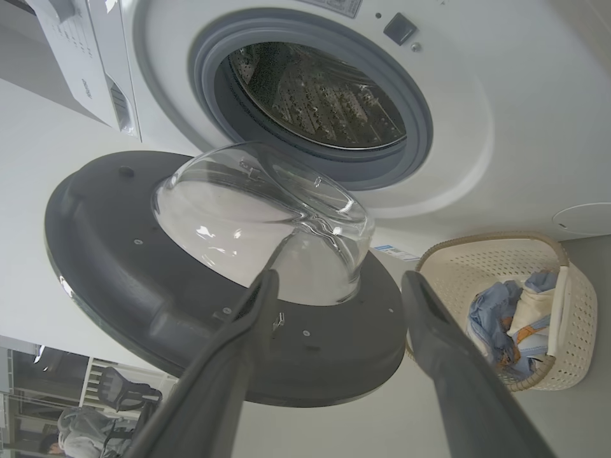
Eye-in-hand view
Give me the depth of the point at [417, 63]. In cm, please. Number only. 28.3
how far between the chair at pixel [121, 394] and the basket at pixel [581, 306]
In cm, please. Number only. 263.4
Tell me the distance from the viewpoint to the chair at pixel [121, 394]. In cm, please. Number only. 219.2
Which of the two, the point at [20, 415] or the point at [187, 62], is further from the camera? point at [20, 415]
